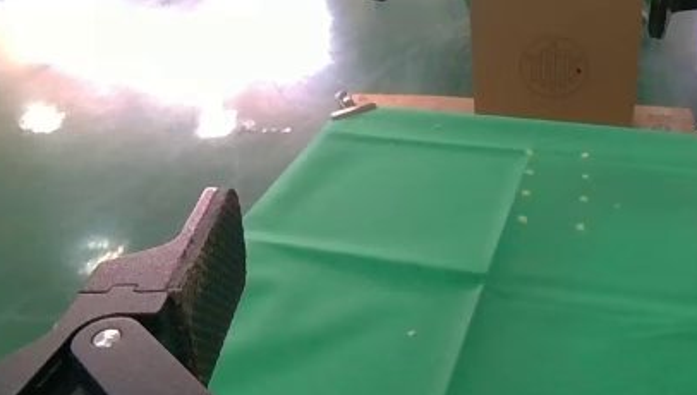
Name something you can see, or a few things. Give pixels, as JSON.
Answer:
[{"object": "brown cardboard box", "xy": [557, 42]}]

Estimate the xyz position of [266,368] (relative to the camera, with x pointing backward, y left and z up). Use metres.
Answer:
(-0.755, 0.078, -0.168)

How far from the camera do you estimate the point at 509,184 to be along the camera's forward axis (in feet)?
3.249

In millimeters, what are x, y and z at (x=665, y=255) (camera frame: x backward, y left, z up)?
(-849, -374, -68)

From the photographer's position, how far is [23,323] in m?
1.882

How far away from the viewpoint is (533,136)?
1.086 meters

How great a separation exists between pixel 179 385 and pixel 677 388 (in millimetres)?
697

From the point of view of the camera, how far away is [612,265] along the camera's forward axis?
842mm

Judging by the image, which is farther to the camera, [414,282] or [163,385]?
[414,282]

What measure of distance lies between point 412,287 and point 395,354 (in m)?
0.102

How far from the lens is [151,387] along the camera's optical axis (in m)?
0.102

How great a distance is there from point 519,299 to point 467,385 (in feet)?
0.439

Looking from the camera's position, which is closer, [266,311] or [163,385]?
[163,385]

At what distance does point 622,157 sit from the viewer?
103.3 centimetres

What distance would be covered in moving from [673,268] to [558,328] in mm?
174

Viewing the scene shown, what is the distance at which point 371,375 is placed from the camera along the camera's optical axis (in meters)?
0.738

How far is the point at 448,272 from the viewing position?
0.854m
